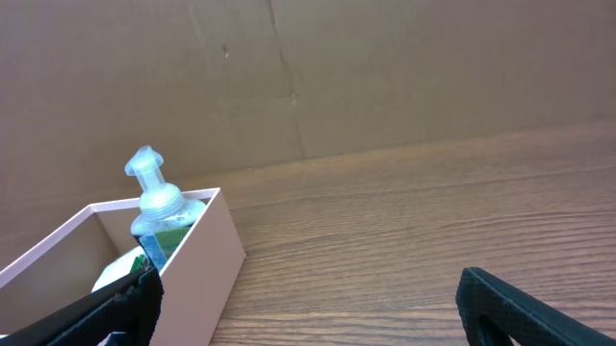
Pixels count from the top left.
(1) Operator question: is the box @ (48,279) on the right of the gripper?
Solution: Nope
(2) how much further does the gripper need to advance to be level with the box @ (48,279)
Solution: 7.3 in
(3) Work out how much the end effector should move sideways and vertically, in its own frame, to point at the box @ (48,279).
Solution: Left 11.1 in, down 7.0 in
